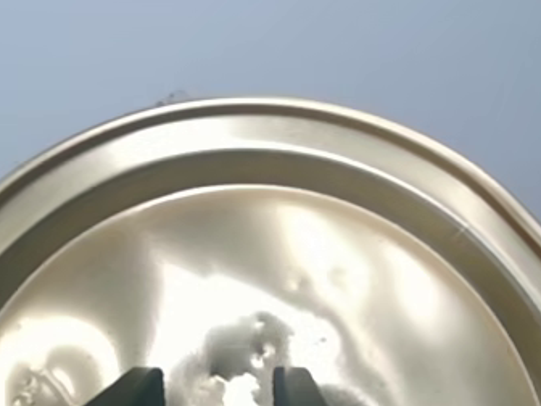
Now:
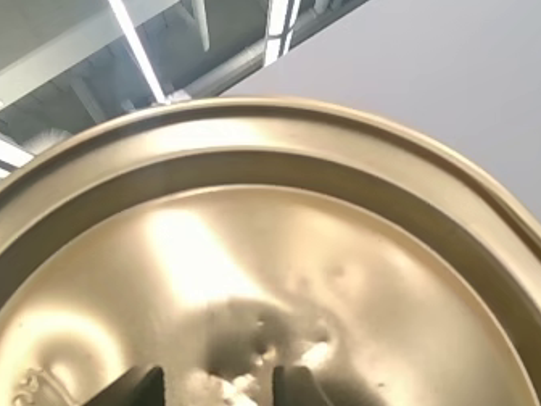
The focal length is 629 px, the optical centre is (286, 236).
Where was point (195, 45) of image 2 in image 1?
out of view
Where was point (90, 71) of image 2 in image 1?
out of view
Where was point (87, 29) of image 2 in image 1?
out of view
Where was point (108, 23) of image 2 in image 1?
out of view
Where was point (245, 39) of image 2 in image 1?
out of view
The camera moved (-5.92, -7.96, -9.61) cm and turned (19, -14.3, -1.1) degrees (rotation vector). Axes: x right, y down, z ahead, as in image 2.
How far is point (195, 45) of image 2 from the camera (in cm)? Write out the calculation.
Same point in image 1: out of view, so can't triangulate
Depth by eye ≈ 320.9 cm
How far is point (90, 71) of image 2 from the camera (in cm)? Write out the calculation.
Same point in image 1: out of view, so can't triangulate
Depth by eye ≈ 283.8 cm
